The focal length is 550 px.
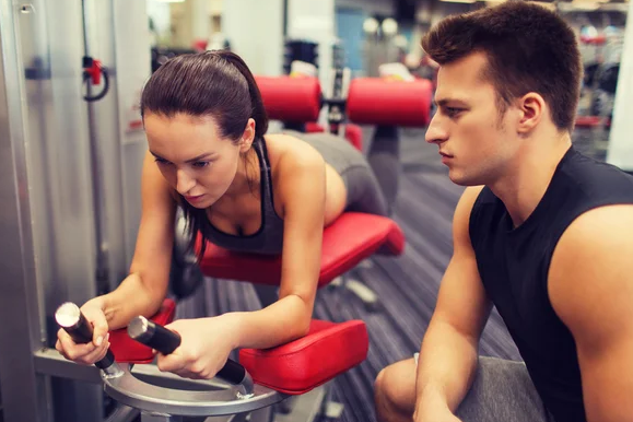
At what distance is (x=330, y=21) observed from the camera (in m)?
5.53

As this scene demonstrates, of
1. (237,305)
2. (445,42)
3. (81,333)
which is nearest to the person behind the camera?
(81,333)

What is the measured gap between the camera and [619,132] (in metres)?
4.62

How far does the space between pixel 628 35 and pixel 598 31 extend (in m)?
5.99

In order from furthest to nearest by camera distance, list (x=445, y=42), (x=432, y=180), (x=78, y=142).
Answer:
1. (x=432, y=180)
2. (x=78, y=142)
3. (x=445, y=42)

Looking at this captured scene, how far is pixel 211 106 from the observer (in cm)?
103

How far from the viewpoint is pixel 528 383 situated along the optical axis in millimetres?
1119

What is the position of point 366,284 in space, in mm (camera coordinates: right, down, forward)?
(260, 381, 2861)

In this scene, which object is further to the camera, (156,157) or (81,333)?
(156,157)

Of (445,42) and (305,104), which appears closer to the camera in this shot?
(445,42)

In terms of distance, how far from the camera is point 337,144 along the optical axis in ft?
6.50

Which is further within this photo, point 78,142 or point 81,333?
point 78,142

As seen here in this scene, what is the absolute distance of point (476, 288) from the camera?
44.1 inches

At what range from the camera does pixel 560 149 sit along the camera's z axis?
92 cm

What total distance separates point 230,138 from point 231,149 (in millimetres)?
22

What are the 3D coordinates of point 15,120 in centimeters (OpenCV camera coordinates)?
(-64, -19, 117)

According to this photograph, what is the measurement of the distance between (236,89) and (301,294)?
0.44m

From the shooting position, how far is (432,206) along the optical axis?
4.44 meters

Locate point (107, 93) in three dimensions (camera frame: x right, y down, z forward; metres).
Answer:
(-0.61, -0.34, 1.60)

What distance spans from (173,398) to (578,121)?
6904 millimetres

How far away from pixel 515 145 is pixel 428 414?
46cm

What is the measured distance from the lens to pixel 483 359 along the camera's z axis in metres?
1.18

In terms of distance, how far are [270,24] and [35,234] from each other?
532 cm
